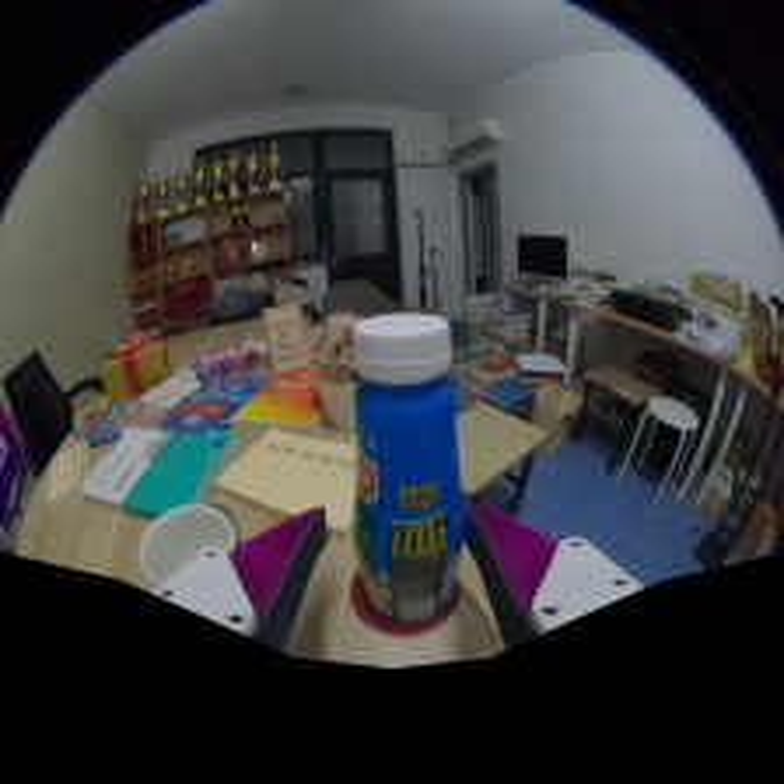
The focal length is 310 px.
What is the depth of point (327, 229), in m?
3.012
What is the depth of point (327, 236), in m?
3.040
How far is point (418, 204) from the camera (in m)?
3.197
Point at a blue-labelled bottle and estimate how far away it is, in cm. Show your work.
Pixel: (411, 533)
Opposite edges: (362, 468), (456, 468)
Size in the image = 456 − 362 = 94 px
Real size ≈ 3.9 cm
Distance from the camera = focal length × real size / size in the image = 310 × 3.9 / 94 = 12.9 cm
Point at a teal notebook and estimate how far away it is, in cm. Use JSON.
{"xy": [187, 470], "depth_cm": 32.2}
